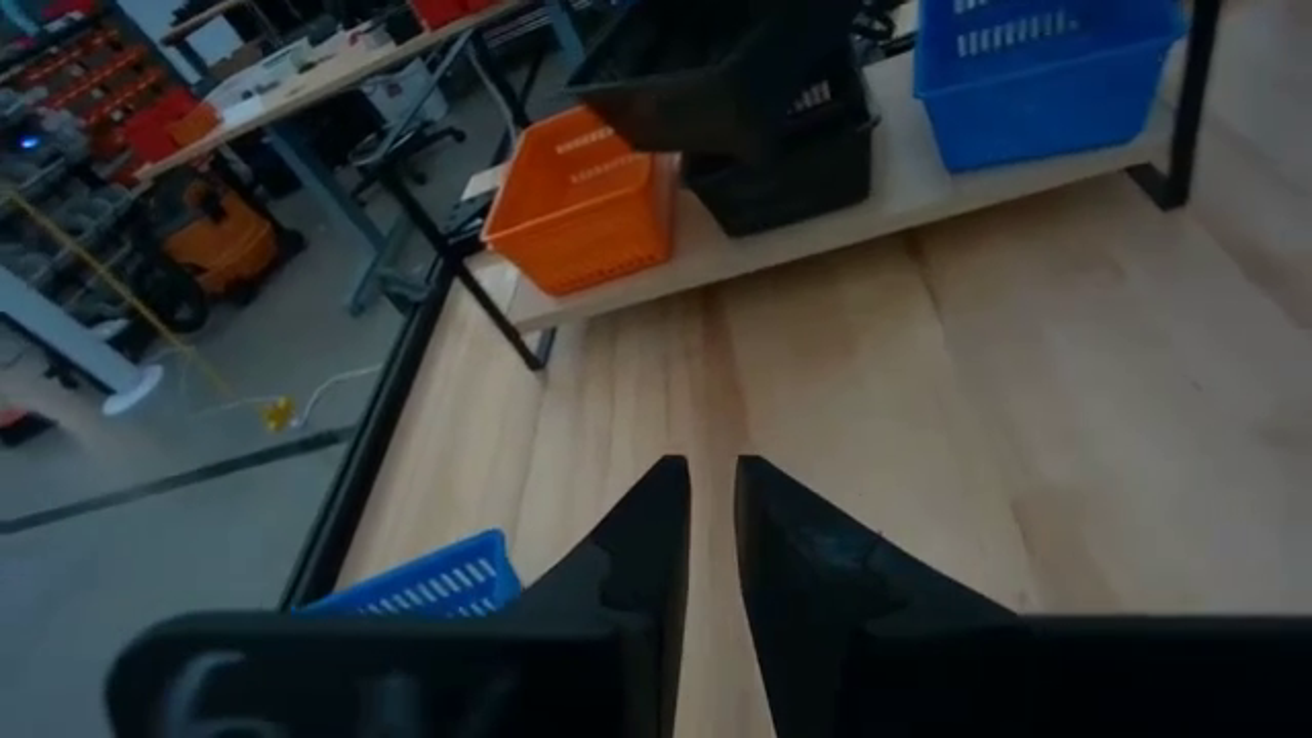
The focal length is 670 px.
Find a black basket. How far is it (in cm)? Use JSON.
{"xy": [718, 93], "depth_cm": 28.5}
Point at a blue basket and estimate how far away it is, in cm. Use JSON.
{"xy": [1036, 68], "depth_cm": 31.9}
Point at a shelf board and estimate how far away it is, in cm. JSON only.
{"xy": [923, 195], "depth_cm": 37.7}
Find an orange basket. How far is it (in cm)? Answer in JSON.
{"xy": [577, 226], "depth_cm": 40.1}
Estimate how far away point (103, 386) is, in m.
3.07
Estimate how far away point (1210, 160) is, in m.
0.37
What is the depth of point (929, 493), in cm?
30.4
